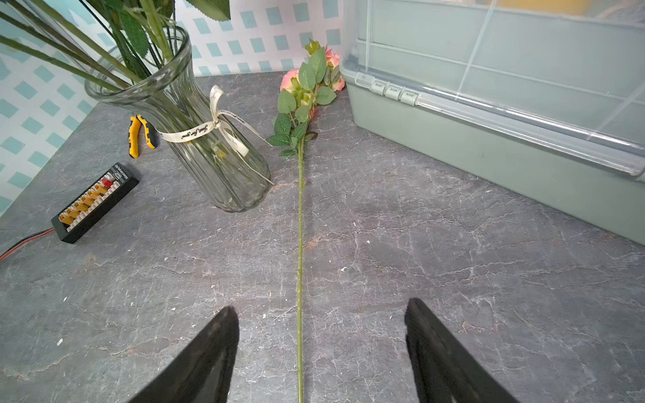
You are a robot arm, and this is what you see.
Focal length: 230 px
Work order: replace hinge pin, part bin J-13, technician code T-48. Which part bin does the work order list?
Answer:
The work order lists part bin J-13.
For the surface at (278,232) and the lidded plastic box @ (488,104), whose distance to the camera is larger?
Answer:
Probably the surface at (278,232).
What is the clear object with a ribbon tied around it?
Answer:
It is a glass vase holding green stems.
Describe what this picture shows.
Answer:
A robot's gripper fingers point towards a long-stemmed artificial-looking flower lying on a dark grey surface, with a glass vase of stems, a pale plastic box and a small black device with a wire nearby.
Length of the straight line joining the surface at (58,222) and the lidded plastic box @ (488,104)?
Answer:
Straight line: 68.0 centimeters.
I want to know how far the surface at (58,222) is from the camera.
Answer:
It's roughly 40.6 centimeters from the lens.
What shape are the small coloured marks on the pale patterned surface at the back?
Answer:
Small squares or diamonds
